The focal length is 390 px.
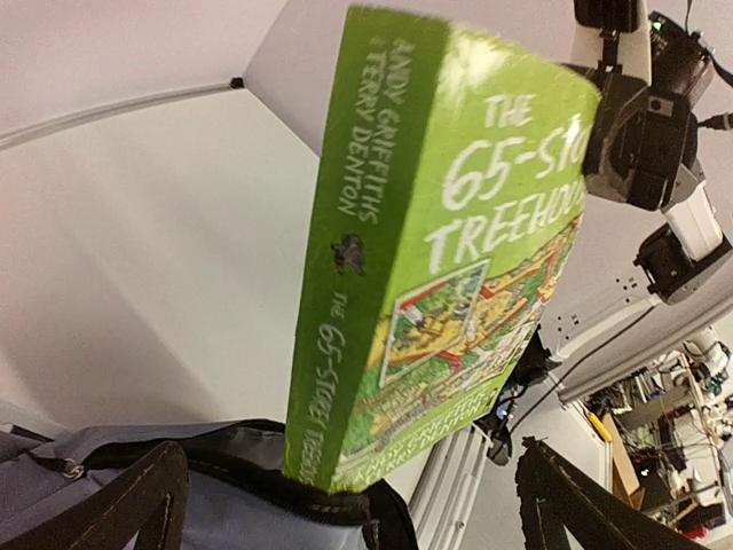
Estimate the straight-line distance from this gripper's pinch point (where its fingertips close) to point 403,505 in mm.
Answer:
276

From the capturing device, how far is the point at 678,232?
324mm

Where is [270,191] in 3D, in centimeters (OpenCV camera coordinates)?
(-14.2, -12.5, 62.6)

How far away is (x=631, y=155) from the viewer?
0.160 m

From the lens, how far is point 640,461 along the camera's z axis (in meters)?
2.083

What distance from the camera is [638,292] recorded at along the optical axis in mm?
445

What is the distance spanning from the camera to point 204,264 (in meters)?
0.471

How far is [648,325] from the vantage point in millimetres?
649

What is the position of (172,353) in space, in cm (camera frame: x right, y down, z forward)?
(-19.8, 9.2, 38.0)

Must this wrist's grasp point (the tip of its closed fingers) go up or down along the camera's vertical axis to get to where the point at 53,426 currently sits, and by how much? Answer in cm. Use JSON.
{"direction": "down", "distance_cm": 9.0}

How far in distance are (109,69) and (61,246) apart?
309 millimetres

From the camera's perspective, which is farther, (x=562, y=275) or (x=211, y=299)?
(x=562, y=275)

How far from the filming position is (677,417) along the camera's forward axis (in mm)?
2482

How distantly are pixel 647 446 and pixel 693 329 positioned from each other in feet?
8.955

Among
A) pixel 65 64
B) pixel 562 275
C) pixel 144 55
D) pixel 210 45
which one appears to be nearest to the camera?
pixel 65 64

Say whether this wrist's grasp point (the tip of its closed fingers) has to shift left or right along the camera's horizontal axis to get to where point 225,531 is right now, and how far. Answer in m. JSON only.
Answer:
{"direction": "left", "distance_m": 0.090}

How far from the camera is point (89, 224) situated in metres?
0.393

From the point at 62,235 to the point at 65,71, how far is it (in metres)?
0.252

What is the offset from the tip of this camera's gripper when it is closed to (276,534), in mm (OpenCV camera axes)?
(-56, 132, 129)

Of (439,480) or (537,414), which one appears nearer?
(439,480)

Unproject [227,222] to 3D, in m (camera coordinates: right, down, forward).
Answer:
(-0.184, -0.064, 0.532)

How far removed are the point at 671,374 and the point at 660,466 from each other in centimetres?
106.8

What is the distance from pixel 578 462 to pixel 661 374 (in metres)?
3.191

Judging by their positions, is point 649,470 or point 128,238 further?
point 649,470

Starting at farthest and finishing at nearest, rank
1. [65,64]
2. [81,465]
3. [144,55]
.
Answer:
[144,55]
[65,64]
[81,465]

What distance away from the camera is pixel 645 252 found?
441mm

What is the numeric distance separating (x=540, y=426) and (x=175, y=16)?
1003mm
